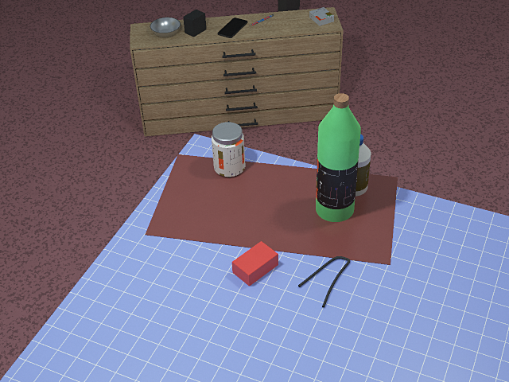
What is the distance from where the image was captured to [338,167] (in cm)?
159.3

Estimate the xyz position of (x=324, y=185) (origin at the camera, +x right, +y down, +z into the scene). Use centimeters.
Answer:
(15.1, -1.1, 164.4)

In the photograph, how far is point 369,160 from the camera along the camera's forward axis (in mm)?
1711

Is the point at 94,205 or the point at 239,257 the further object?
the point at 94,205

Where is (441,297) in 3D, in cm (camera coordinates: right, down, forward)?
(38.1, 21.6, 154.0)

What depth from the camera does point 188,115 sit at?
126.93 inches

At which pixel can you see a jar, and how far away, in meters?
[228,149], 1.759 meters

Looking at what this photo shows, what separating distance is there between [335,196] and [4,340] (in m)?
1.413

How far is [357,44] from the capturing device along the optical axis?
12.386 feet

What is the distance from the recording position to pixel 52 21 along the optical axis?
158.82 inches

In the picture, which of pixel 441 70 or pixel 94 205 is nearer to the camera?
pixel 94 205

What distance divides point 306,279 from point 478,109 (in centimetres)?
206.6

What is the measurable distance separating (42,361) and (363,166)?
2.619 feet

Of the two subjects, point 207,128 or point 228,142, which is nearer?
point 228,142

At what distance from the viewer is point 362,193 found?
69.52 inches

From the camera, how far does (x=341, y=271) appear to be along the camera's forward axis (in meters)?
1.589

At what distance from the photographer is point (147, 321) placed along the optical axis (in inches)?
59.74

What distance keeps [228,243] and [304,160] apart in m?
1.518
